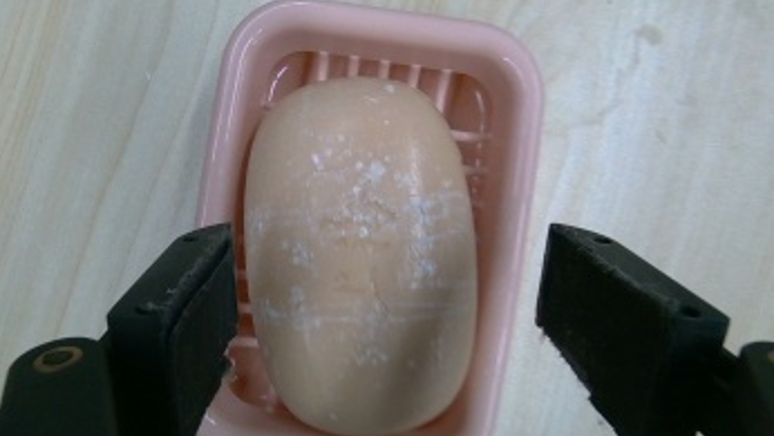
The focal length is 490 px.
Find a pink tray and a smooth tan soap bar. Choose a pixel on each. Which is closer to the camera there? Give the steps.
Pink tray: pixel (305, 41), depth ≈ 13.4 cm
Smooth tan soap bar: pixel (359, 209), depth ≈ 11.3 cm
Comparison: 11.3 < 13.4
Answer: smooth tan soap bar
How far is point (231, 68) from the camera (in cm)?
12.8
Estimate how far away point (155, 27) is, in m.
0.159
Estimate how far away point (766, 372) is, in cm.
6.1
